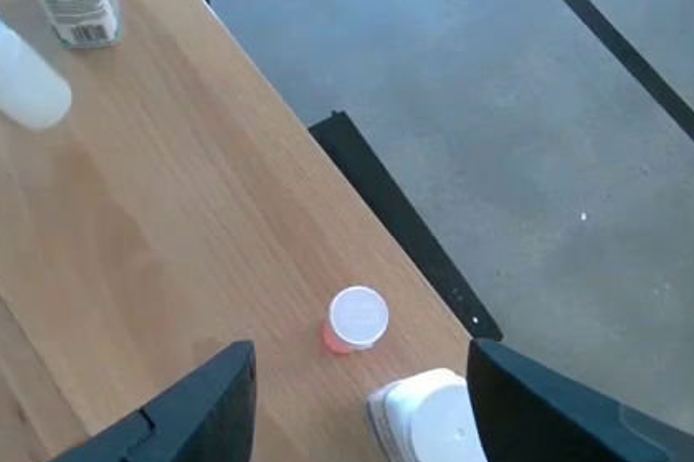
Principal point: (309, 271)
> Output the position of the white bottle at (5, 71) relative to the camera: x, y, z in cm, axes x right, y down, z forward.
(-14.7, -9.3, 24.8)
